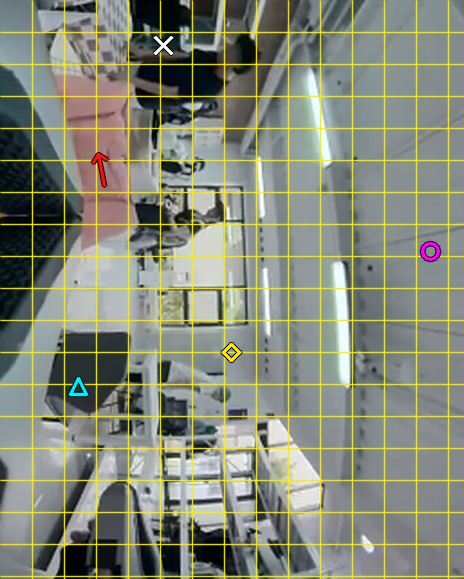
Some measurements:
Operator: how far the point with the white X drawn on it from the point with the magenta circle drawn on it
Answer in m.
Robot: 3.09 m
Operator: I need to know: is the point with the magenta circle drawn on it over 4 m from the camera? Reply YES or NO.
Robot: NO
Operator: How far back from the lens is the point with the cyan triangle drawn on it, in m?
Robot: 1.19 m
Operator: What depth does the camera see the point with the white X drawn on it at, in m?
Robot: 1.96 m
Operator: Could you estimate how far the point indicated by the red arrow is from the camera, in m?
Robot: 0.89 m
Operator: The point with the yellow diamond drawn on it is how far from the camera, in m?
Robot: 5.78 m
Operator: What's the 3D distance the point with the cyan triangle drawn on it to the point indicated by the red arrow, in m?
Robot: 1.04 m
